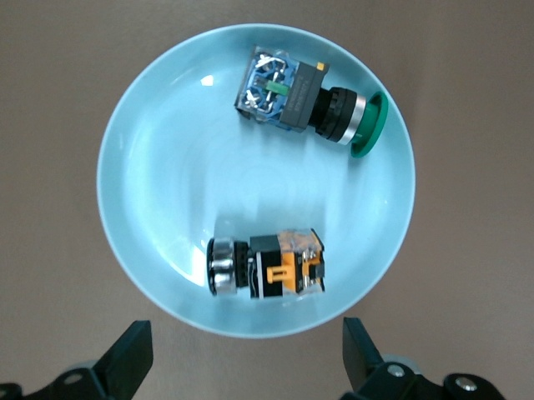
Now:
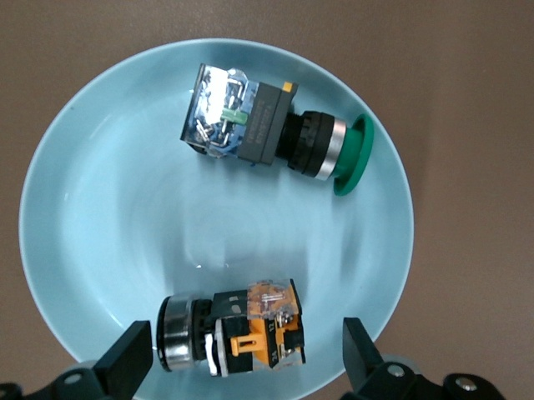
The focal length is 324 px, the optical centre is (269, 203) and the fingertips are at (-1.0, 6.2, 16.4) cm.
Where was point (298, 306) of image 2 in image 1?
[320, 244]
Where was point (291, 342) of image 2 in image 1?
[314, 274]
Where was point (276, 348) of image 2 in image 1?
[302, 278]
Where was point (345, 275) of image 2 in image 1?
[355, 227]
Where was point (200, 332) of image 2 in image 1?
[242, 263]
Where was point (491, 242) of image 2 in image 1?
[476, 205]
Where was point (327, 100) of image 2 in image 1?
[350, 78]
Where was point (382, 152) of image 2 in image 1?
[393, 124]
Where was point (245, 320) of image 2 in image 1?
[278, 253]
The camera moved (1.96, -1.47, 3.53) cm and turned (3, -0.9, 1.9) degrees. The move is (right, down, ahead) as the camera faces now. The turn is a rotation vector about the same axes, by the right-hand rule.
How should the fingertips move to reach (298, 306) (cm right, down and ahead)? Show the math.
Match in image 1: (320, 244)
Lens distortion: small
With the camera's turn undone = (320, 244) rotated by (-3, 0.9, -1.9) degrees = (327, 260)
Parallax in y = 260 − 306 = -46 px
Pixels from centre = 260 − 203 = 57 px
Depth = (focal length × move down − pixels from centre × move ahead) ÷ parallax = (324 × (-1.47) − 57 × 3.53) ÷ (-46) = (-476.28 − 201.21) ÷ (-46) = -677.49 ÷ (-46) = 14.7 cm
Right of the camera = (x − centre x) × depth ÷ focal length = (298 − 269) × 14.7 ÷ 324 = 1.3 cm
Down from the camera = (y − centre y) × depth ÷ focal length = (306 − 203) × 14.7 ÷ 324 = 4.7 cm
Offset = (right, down, depth) − fingertips = (1.3, 4.7, 14.7) − (-1.0, 6.2, 16.4) = (2.3, -1.5, -1.7) cm
Would closing now pinch that exact spot? maybe
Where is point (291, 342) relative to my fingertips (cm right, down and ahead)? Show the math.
Match in image 1: (314, 274)
Lens distortion: small
With the camera's turn undone = (314, 274) rotated by (-3, 0.9, -1.9) degrees = (322, 291)
Parallax in y = 291 − 342 = -51 px
Pixels from centre = 291 − 203 = 88 px
Depth = (focal length × move down − pixels from centre × move ahead) ÷ parallax = (324 × (-1.47) − 88 × 3.53) ÷ (-51) = (-476.28 − 310.64) ÷ (-51) = -786.92 ÷ (-51) = 15.4 cm
Right of the camera = (x − centre x) × depth ÷ focal length = (291 − 269) × 15.4 ÷ 324 = 1.0 cm
Down from the camera = (y − centre y) × depth ÷ focal length = (342 − 203) × 15.4 ÷ 324 = 6.6 cm
Offset = (right, down, depth) − fingertips = (1.0, 6.6, 15.4) − (-1.0, 6.2, 16.4) = (2.0, 0.4, -1.0) cm
Would closing now pinch that exact spot? maybe
